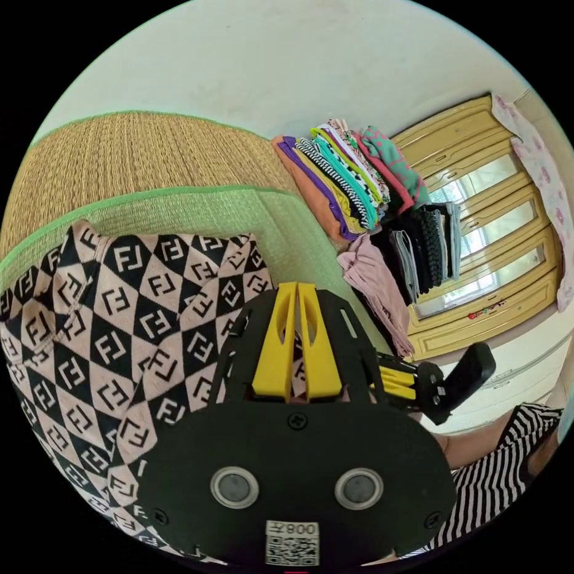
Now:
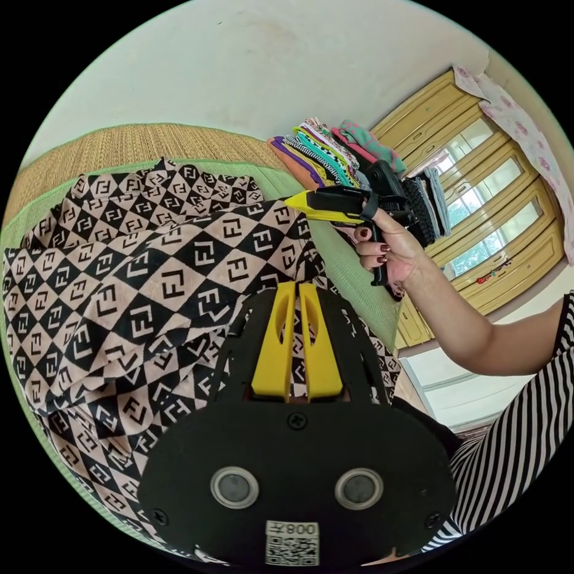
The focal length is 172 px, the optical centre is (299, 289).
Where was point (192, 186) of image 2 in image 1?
[141, 288]
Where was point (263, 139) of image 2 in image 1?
[267, 136]
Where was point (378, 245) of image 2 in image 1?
moved
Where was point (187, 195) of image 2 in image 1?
[135, 319]
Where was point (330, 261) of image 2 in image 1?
hidden
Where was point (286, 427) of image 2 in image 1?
on the gripper
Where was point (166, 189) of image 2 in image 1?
[94, 312]
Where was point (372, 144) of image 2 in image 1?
[399, 165]
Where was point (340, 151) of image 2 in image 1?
[372, 178]
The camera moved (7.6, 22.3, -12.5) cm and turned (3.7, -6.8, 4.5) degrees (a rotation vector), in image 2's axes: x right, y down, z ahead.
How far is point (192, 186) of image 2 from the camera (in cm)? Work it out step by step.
In image 1: (141, 288)
Lens distortion: too large to triangulate
Depth by eye ~ 26.7 cm
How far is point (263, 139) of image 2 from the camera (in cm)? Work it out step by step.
In image 1: (267, 136)
Lens distortion: too large to triangulate
Depth by eye ~ 63.4 cm
